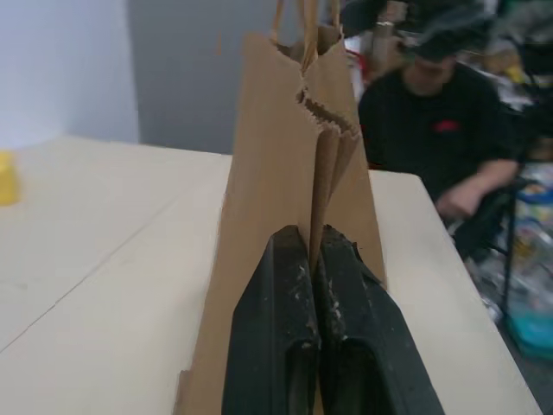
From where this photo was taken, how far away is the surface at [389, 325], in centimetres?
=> About 6.2 cm.
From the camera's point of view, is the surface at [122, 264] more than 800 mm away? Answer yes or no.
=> No.
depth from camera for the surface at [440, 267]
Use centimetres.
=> About 37.2 cm.
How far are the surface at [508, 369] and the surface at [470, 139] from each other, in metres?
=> About 0.834 m.
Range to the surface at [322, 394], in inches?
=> About 2.5 in.
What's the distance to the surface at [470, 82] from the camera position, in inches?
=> About 35.2 in.
